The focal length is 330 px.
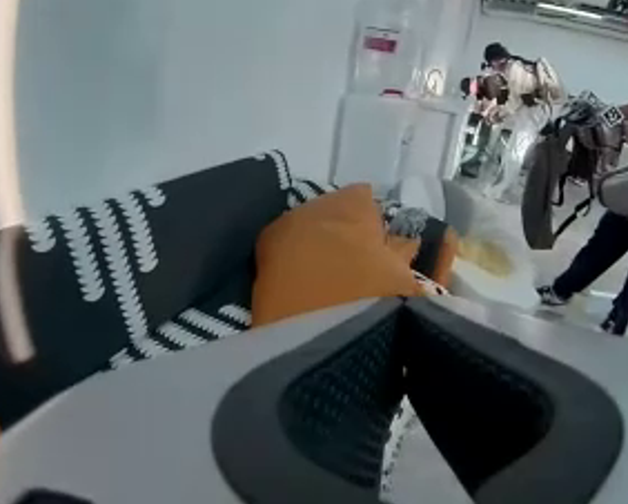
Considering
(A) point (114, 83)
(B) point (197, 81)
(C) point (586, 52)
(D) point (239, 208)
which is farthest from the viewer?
(C) point (586, 52)

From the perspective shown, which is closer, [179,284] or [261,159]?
[179,284]

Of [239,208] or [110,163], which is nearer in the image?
[110,163]

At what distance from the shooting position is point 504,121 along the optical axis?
7.847 ft

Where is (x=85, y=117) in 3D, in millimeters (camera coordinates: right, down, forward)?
(-454, -222, 588)

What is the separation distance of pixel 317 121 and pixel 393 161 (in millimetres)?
368

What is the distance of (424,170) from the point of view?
91.76 inches

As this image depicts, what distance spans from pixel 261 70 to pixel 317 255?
23.28 inches

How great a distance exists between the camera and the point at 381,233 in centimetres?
82.0

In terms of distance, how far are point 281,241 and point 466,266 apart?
2.310ft

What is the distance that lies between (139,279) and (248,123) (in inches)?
20.80

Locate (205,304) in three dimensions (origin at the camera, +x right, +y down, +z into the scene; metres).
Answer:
(-0.268, 0.136, 0.895)

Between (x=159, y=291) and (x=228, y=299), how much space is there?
0.581 ft

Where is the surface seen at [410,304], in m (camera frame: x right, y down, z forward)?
(0.030, 0.018, 0.109)

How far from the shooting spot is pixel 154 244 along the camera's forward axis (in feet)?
2.516

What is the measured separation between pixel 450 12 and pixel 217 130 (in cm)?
376.7

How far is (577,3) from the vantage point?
295.8 cm

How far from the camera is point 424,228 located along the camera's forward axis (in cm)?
97.2

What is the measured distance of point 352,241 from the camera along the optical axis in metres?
0.749

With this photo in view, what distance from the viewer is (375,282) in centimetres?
66.5

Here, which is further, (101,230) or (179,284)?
(179,284)

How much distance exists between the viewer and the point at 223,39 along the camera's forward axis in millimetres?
761

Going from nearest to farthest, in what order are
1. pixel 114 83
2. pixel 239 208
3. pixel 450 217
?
pixel 114 83 < pixel 239 208 < pixel 450 217
